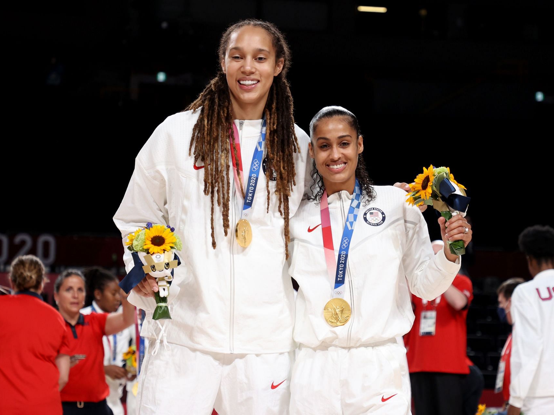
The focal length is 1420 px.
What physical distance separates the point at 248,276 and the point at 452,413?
19.1 ft

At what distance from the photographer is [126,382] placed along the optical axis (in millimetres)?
13778

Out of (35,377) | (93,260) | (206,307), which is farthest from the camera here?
(93,260)

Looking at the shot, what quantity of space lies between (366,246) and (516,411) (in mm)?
5218

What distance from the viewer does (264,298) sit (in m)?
5.43

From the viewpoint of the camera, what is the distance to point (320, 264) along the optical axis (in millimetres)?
5628

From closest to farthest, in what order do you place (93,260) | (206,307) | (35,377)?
(206,307) → (35,377) → (93,260)

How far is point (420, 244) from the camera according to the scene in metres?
5.89

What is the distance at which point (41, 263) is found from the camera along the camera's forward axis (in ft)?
33.7

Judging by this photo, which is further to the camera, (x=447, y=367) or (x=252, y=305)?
(x=447, y=367)

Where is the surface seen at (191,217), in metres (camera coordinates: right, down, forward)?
(-0.33, 0.04, 5.54)

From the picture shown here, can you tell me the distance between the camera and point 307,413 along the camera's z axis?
5347 millimetres

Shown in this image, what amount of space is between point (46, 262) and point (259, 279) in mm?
15690

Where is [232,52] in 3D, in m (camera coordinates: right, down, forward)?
(-0.18, -0.64, 5.82)

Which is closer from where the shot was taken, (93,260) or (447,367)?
(447,367)

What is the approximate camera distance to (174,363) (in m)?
5.34

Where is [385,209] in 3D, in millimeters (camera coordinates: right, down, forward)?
(455, 10, 5922)

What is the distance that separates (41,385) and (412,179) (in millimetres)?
15160

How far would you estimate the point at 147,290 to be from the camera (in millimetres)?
5258

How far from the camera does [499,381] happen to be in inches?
496

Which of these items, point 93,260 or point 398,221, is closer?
point 398,221

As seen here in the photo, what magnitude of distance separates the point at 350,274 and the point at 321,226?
0.25 metres

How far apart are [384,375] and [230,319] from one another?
24.8 inches
